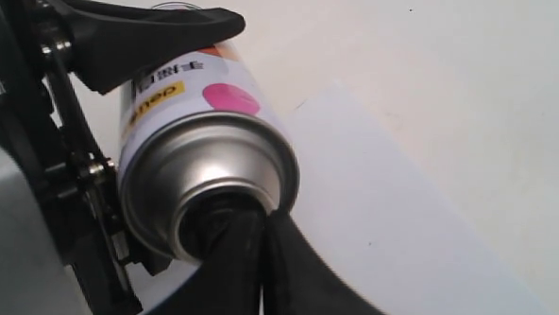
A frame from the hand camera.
Along the direction of approach, how far does the spray can at 205,167 lie ahead of the tips, in centimetres?
2.3 cm.
Along the direction of approach, how far does the paper at 380,242 lie ahead of the tips, in centimetres?
13.3 cm.
What left-right shift would put the TCP in line with the paper at 380,242, in centimetres?
7.3 cm to the right.
The spray can at 205,167 is the target. How far do I shift sideways and vertically to align, in centimetres?
1.6 cm to the left, 1.8 cm up.
